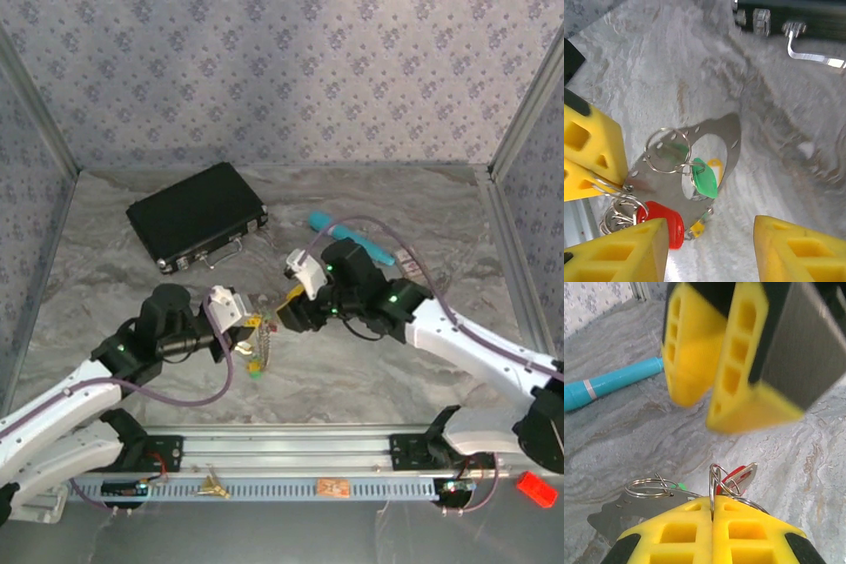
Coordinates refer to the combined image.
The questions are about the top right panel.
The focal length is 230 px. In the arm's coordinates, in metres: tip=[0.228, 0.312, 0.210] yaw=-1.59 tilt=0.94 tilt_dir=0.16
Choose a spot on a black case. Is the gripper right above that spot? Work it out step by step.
Black case: pixel (802, 17)
Where the gripper would land: (751, 248)
Gap right in the picture: about 0.105 m
Gap up in the picture: about 0.285 m
Picture right, in the arm's axes = (cos(yaw), sin(yaw)) = (cos(-1.59), sin(-1.59)) = (-0.019, -1.000)
Picture up, in the arm's axes = (-sin(yaw), cos(yaw)) = (1.000, -0.019)
Move = gap right * picture right + gap up * picture up = 0.105 * (-0.019, -1.000) + 0.285 * (1.000, -0.019) = (0.283, -0.110) m
Target = tip + move = (0.228, 0.312) + (0.283, -0.110) = (0.511, 0.202) m
Distance to move = sqrt(0.283^2 + (-0.110)^2) = 0.304 m
Lined up (within 0.02 m)? 0.304 >= 0.02, so no
